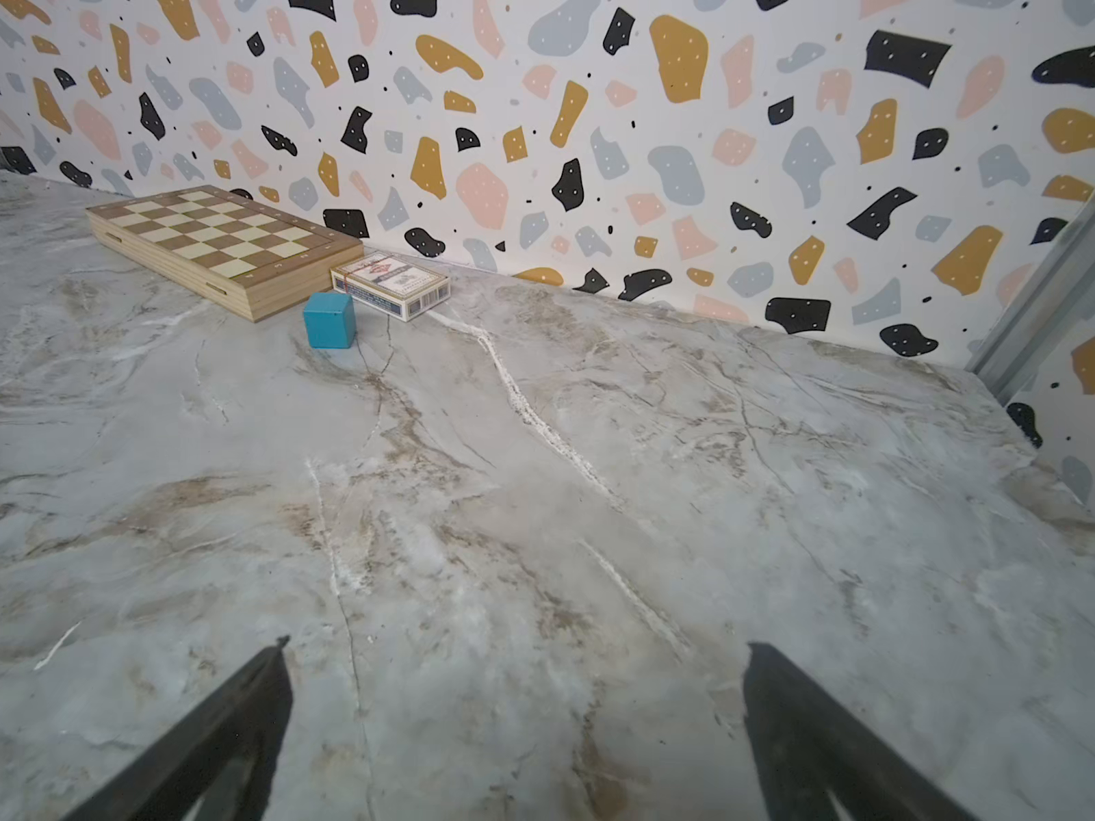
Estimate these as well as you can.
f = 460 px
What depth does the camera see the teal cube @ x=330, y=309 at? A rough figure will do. Roughly 33 cm.
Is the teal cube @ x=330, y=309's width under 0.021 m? no
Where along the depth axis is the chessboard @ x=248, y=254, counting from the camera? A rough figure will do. It's 39 cm away.
